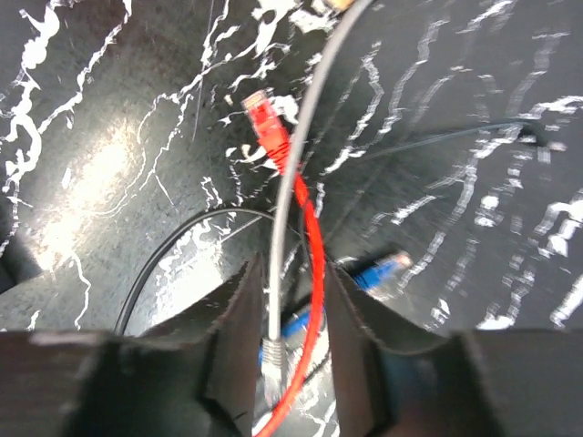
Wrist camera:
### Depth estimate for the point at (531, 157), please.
21.1 centimetres

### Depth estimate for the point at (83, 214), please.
18.8 centimetres

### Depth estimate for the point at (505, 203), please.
21.4 centimetres

